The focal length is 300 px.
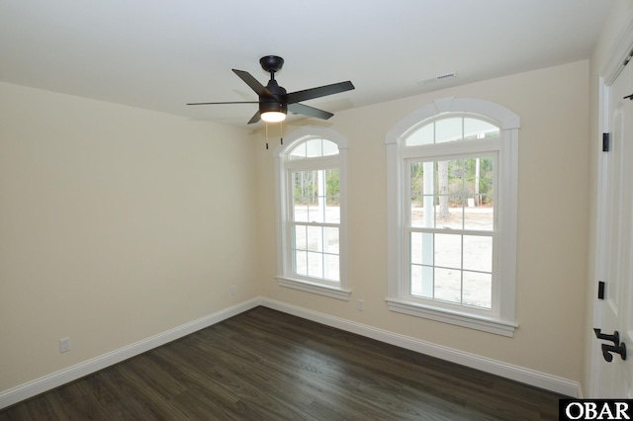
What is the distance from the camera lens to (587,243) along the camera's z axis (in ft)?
7.42

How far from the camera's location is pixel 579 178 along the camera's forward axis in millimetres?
2340

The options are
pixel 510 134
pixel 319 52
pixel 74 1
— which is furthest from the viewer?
pixel 510 134

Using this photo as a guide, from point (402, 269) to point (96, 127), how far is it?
344 cm

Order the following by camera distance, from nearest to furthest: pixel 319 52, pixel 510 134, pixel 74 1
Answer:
pixel 74 1
pixel 319 52
pixel 510 134

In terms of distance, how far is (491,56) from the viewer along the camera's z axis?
2219 millimetres

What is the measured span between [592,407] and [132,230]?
12.5ft

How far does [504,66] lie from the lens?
2.39 metres

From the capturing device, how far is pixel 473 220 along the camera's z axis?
2.90 meters

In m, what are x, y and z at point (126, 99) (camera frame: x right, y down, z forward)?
(-1.87, -1.10, 2.97)

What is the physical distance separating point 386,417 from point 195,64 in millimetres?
3008

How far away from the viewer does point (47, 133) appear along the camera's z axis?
8.76ft

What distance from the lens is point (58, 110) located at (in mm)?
2729

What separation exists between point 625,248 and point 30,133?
4128 millimetres

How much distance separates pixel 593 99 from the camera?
6.86ft

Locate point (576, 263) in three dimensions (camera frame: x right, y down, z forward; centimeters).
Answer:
(205, 42, 238)

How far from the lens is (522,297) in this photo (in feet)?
8.55

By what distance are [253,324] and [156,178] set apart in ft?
7.12

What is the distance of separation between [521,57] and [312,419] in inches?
123

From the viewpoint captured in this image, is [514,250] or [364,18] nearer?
[364,18]

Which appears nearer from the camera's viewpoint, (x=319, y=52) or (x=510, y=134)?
(x=319, y=52)

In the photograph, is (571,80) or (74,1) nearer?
(74,1)

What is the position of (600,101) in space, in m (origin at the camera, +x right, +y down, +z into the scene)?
(1.69, -0.65, 1.79)
